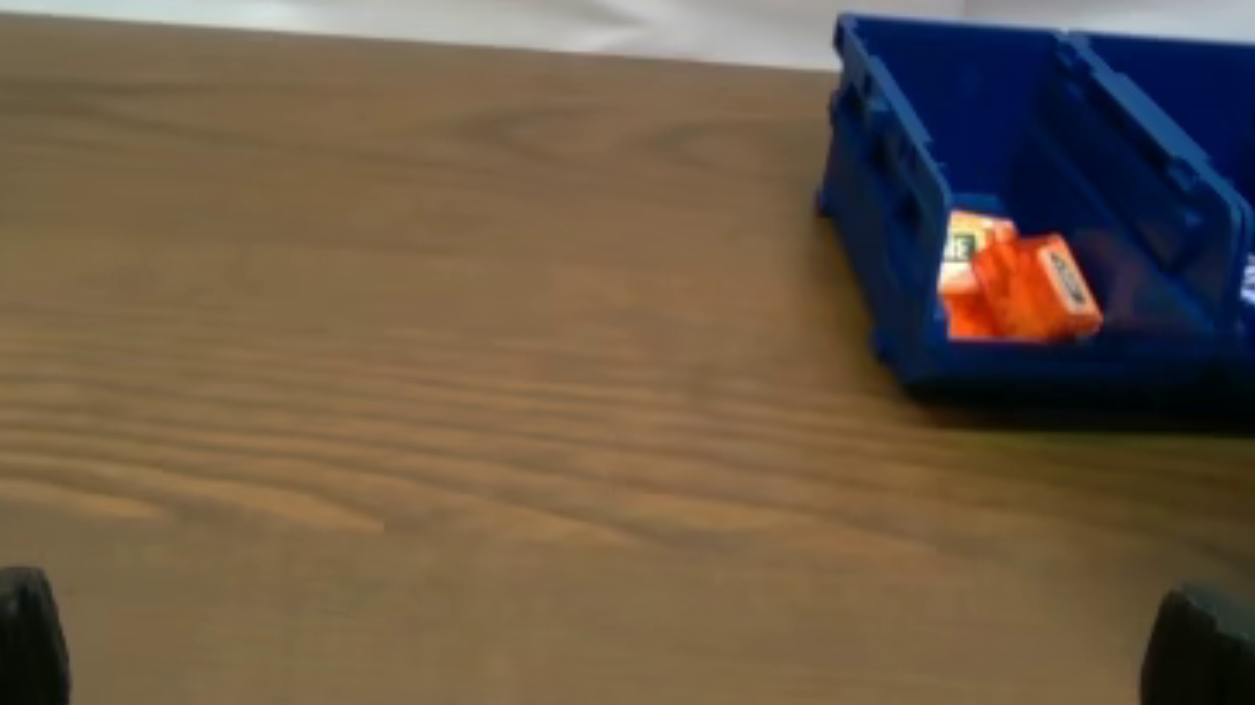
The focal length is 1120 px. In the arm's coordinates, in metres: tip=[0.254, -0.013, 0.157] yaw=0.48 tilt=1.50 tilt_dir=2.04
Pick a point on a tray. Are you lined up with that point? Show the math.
Tray: at (886, 250)
Spot straight below the gripper: below the image
Gap right in the image ~ 0.104 m
Gap up in the image ~ 0.285 m
Image right, in the arm's axes = (cos(yaw), sin(yaw)) = (cos(0.48), sin(0.48)) = (0.887, 0.462)
Image up, in the arm's axes = (-sin(yaw), cos(yaw)) = (-0.462, 0.887)
Move = gap right * image right + gap up * image up = 0.104 * (0.887, 0.462) + 0.285 * (-0.462, 0.887) = (-0.039, 0.301) m
New position = tip + move = (0.254, -0.013) + (-0.039, 0.301) = (0.215, 0.288) m
Length of the move = sqrt((-0.039)**2 + 0.301**2) = 0.304 m
Lined up (within 0.02 m)? 0.304 >= 0.02, so no
